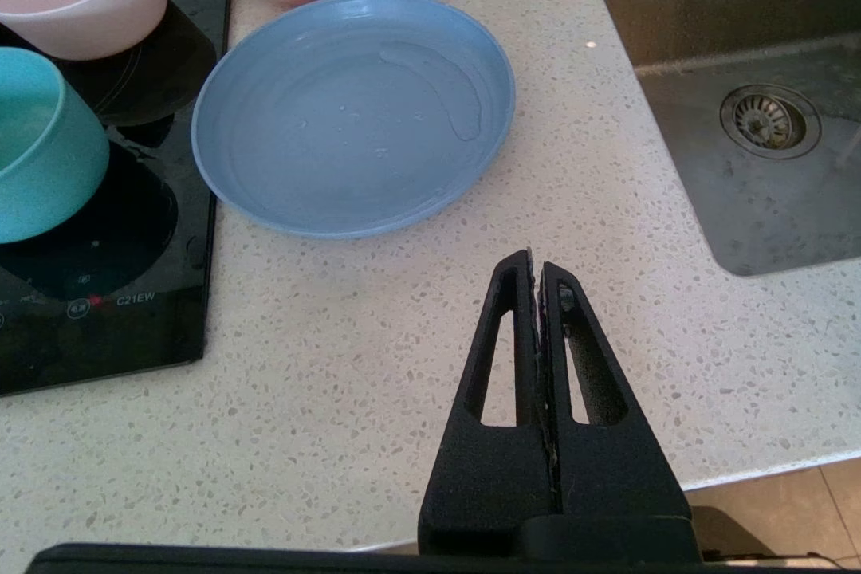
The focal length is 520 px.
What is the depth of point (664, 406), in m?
0.259
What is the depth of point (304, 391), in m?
0.275
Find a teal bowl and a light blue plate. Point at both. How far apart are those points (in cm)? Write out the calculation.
Teal bowl: at (27, 176), depth ~ 28.2 cm
Light blue plate: at (356, 102), depth ~ 36.3 cm
Difference across the image ~ 17.8 cm
Depth difference = 36.3 - 28.2 = 8.1 cm
Distance = sqrt(difference across the image**2 + depth difference**2) = sqrt(17.8**2 + 8.1**2) = 19.6 cm
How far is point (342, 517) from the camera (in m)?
0.248
